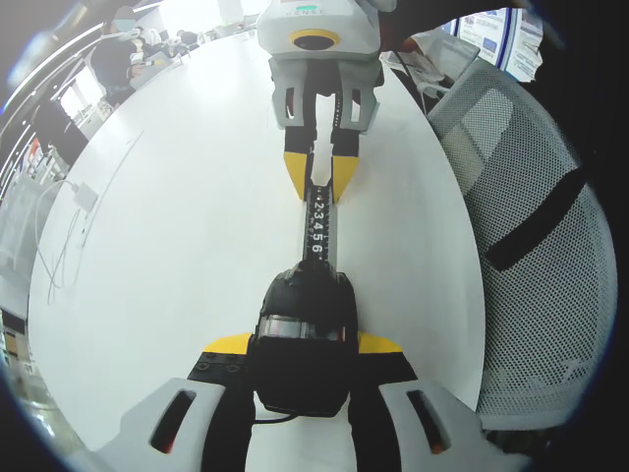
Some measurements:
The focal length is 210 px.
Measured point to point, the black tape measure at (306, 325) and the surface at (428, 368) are 15 cm apart.
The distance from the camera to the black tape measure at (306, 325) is 7 cm.
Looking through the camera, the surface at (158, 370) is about 14 cm away.
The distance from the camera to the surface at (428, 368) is 14 cm.
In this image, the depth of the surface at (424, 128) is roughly 25 cm.
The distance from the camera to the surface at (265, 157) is 23 cm.
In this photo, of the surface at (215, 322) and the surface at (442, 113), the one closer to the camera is the surface at (215, 322).
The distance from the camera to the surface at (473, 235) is 18 cm.
